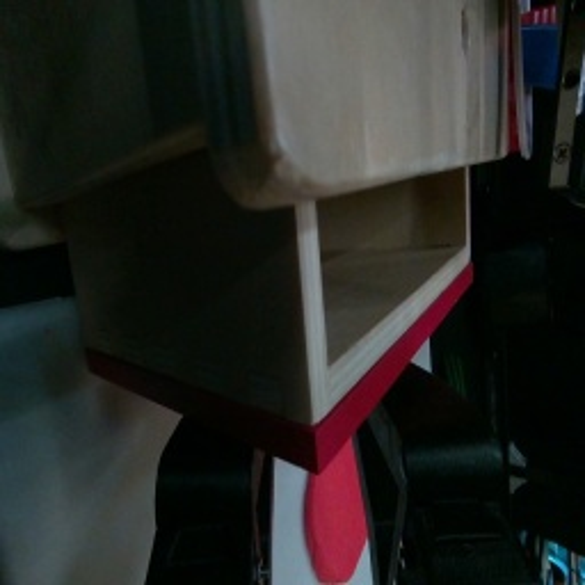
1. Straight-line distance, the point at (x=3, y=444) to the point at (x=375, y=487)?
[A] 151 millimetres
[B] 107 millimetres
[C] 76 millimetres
[B]
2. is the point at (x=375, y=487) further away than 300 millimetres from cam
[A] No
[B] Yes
[A]
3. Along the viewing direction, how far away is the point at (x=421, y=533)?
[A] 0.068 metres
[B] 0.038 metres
[A]
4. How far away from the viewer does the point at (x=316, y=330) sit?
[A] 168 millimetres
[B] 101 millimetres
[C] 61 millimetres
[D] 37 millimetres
[C]
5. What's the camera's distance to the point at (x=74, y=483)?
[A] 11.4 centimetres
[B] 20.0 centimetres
[A]
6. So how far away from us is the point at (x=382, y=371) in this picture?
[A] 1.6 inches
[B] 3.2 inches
[B]
